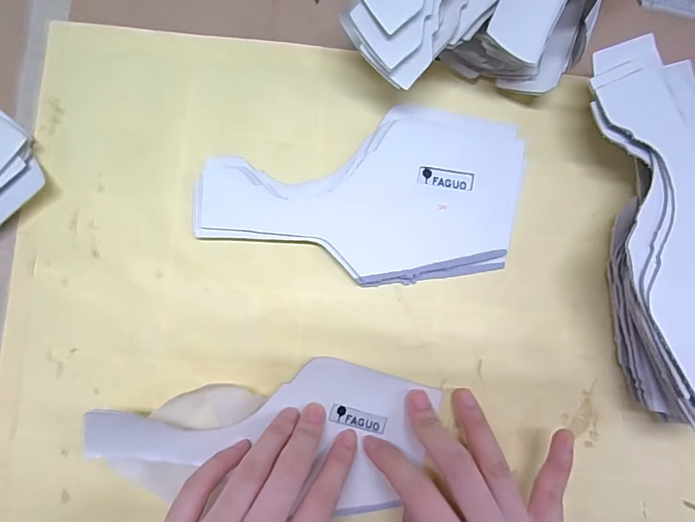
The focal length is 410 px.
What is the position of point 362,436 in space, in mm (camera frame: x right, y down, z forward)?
(9, 108, 251)

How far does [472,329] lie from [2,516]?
0.974 ft

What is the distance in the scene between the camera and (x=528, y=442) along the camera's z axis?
0.255 meters

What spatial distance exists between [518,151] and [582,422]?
6.86 inches

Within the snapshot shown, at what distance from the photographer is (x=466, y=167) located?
25.5 cm

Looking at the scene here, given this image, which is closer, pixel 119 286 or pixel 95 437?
pixel 95 437

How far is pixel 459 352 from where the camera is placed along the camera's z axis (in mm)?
255

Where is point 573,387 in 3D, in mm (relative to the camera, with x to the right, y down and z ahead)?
(143, 79, 257)

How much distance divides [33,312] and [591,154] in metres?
0.365

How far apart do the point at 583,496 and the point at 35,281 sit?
362mm

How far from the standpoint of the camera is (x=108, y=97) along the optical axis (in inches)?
10.11

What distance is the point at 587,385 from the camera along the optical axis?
25.7 centimetres

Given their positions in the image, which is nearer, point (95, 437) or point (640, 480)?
point (95, 437)

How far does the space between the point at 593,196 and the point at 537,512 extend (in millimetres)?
193

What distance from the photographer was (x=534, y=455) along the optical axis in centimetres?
25.3

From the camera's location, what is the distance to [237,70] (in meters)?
0.256

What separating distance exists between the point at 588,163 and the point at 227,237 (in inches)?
9.31

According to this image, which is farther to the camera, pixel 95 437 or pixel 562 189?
pixel 562 189

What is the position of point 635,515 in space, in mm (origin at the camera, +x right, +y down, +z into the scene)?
(178, 157, 253)

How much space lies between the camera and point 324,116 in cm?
26.1

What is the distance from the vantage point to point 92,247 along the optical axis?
252 mm
